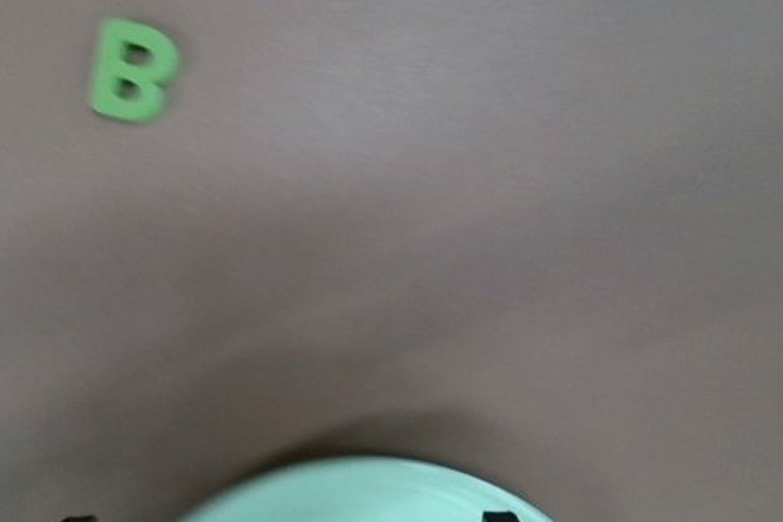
**How far off is the green letter @ (126, 86) from whoever took this picture in cm?**
22.1 cm.

**width check, the green letter @ (126, 86) vs 5 cm: is it wider
True or false?**
False.

